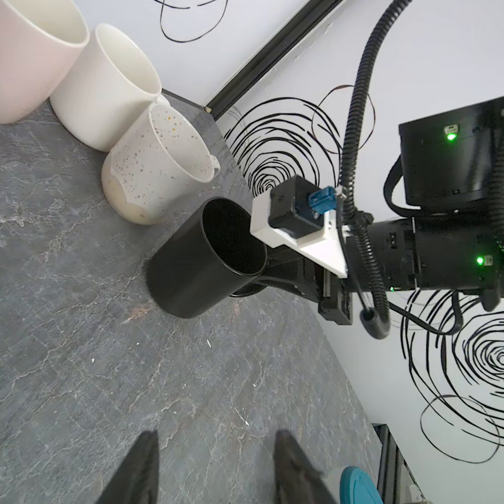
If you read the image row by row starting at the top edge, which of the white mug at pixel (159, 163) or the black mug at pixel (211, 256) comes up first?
The white mug
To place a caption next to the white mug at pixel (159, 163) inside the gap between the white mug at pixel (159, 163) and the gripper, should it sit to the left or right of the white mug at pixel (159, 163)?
Right
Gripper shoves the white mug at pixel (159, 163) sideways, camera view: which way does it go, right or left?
Left
